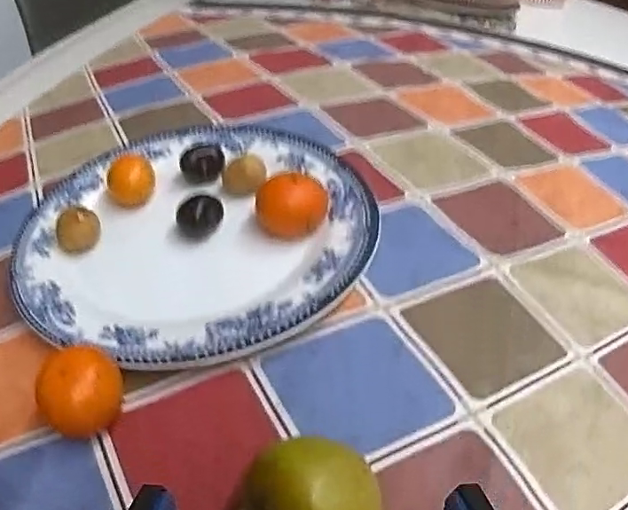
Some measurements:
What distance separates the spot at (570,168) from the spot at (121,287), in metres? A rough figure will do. ~0.34 m.
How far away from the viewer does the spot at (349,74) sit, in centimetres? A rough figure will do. ~52 cm.
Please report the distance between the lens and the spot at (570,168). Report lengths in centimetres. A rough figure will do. ~40 cm.
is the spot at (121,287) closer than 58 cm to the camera Yes.
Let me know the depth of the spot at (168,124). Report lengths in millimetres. ~437 mm.
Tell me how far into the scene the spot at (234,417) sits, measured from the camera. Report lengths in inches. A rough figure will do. ~9 in.
